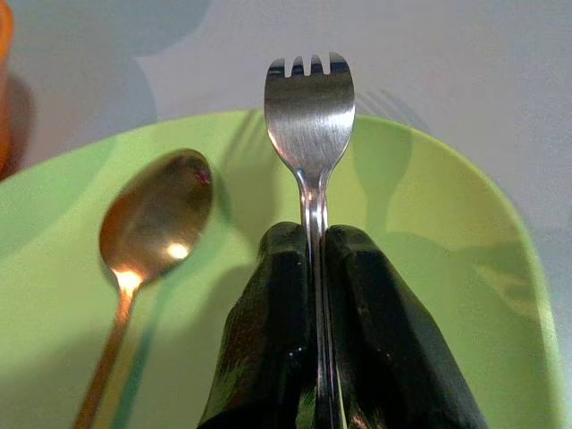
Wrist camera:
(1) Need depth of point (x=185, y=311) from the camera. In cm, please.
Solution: Point (x=185, y=311) sits about 12.1 cm away.
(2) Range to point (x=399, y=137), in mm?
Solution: 132 mm from the camera.
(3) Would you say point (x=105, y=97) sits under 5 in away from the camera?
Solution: no
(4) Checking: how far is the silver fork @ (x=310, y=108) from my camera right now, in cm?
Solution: Approximately 11.0 cm.
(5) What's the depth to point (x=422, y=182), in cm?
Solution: I'd estimate 12.2 cm.
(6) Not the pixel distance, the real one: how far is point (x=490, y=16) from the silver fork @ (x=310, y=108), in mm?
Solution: My estimate is 124 mm.
